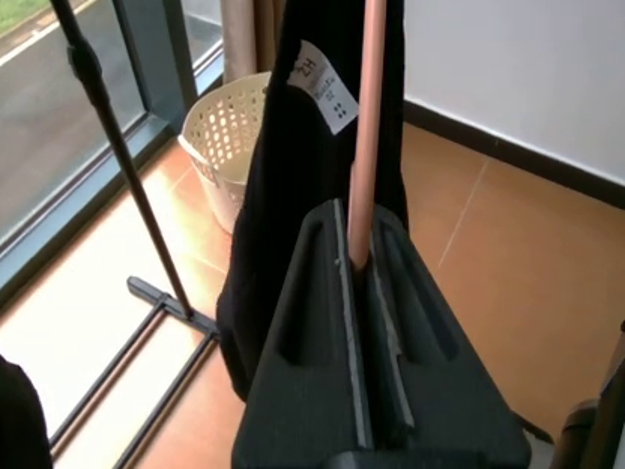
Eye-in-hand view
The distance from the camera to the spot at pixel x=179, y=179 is 153 cm.
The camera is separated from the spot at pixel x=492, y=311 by 131 cm.
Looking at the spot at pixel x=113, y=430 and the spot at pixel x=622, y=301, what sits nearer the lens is the spot at pixel x=113, y=430.
